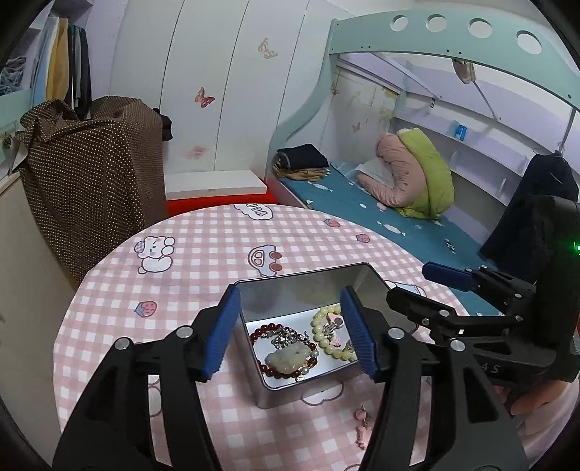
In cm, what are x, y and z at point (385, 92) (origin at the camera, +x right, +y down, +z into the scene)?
(83.9, -123.5, 154.5)

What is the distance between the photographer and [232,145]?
4.441 ft

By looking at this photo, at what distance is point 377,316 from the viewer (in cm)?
8.6

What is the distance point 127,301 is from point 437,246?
1325mm

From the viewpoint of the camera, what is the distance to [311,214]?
1.444ft

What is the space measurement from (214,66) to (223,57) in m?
0.08

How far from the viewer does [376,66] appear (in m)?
1.32

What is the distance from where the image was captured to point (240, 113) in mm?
1250

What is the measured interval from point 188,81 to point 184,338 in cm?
141.1

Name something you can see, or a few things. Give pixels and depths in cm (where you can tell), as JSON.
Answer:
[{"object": "pale jade pendant", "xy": [288, 357], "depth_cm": 18.1}, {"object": "open silver tin box", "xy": [254, 290], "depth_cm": 18.5}, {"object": "pink checked cloth", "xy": [203, 254], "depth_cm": 28.9}, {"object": "dark red bead bracelet", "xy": [263, 362]}, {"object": "bed", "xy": [381, 214], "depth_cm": 122.7}, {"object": "pale green bead bracelet", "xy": [317, 331]}]

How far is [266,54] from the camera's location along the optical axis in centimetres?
106.2

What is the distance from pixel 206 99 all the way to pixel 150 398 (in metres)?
1.41

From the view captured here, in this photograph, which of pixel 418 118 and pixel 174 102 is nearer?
pixel 174 102

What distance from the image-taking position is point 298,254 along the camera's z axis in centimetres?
33.0

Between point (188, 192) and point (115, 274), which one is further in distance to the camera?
point (188, 192)

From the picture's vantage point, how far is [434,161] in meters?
1.21

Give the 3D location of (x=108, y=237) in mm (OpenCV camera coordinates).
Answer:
(-588, 14, 542)

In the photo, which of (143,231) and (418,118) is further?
(418,118)
